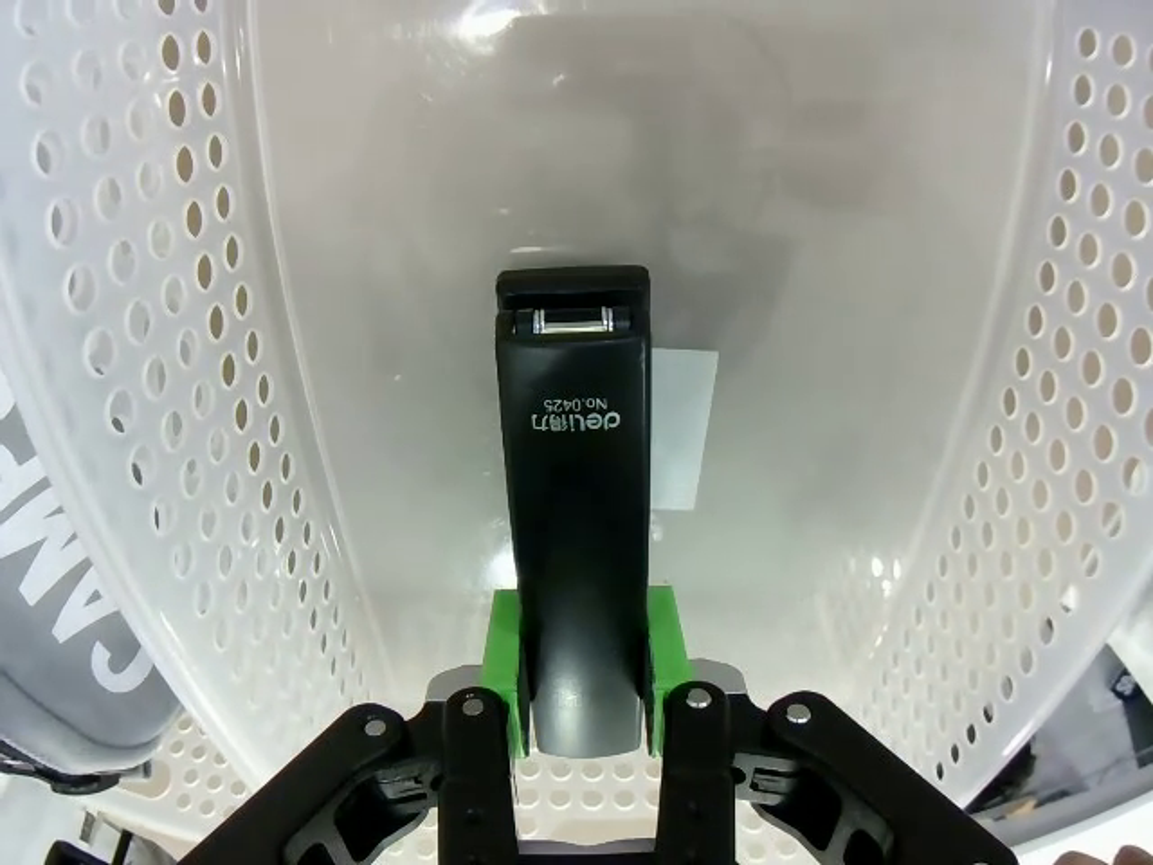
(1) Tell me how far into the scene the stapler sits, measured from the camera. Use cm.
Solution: 11.6
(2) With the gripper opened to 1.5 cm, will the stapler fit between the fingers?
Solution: no
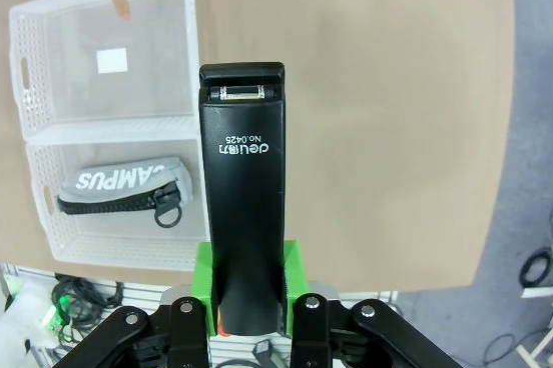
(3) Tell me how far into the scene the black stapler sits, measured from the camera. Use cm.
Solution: 11.1
